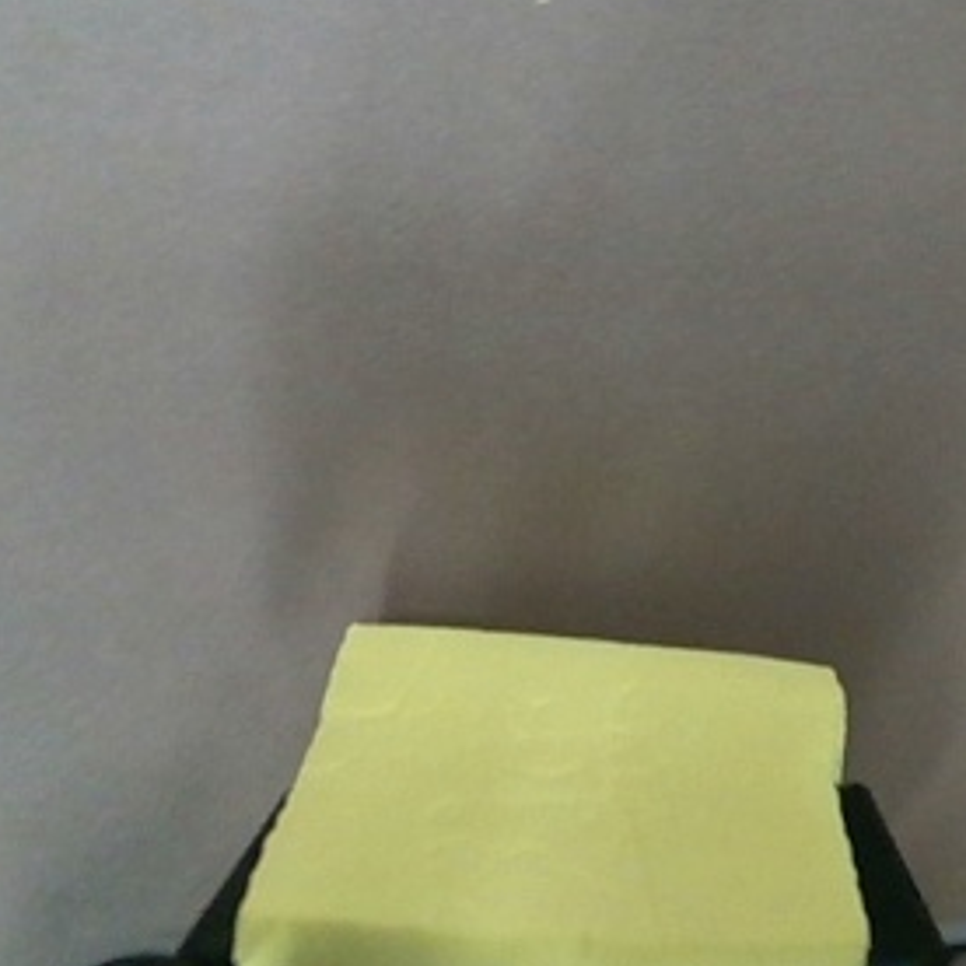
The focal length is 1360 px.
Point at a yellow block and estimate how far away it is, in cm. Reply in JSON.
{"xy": [547, 936], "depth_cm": 11.1}
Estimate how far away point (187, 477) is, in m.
0.170
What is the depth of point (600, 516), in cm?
18.2
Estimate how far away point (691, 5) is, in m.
0.172
